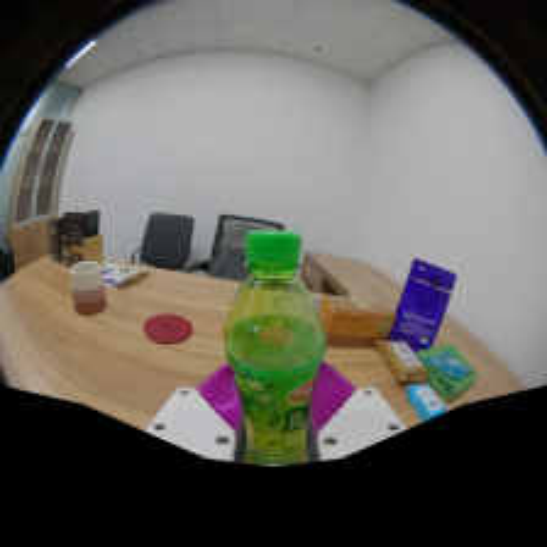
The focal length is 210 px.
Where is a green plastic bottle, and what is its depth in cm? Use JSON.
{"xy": [274, 335], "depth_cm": 8.9}
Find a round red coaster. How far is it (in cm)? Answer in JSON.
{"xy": [162, 328], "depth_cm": 31.8}
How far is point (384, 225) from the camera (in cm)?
124.4
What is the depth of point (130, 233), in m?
1.492
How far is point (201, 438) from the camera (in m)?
0.057
